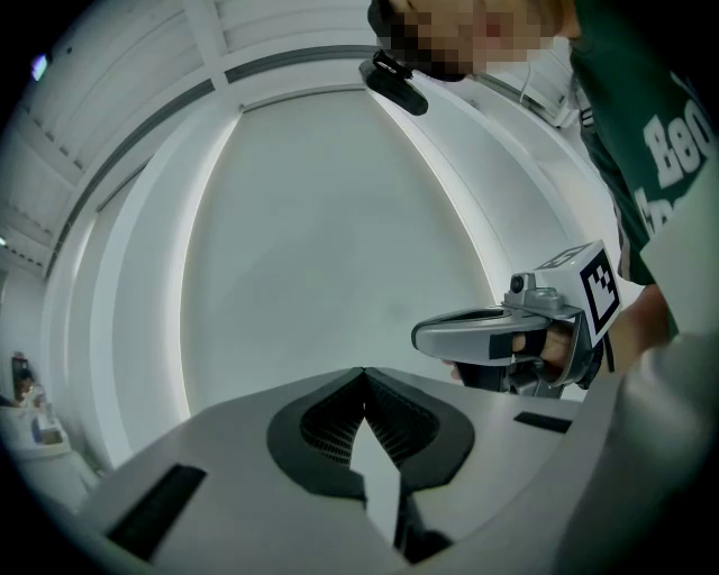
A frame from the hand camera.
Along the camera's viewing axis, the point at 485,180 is twenty-eight centimetres out.
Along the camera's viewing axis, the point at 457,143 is thirty-one centimetres out.
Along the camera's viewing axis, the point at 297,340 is thirty centimetres out.
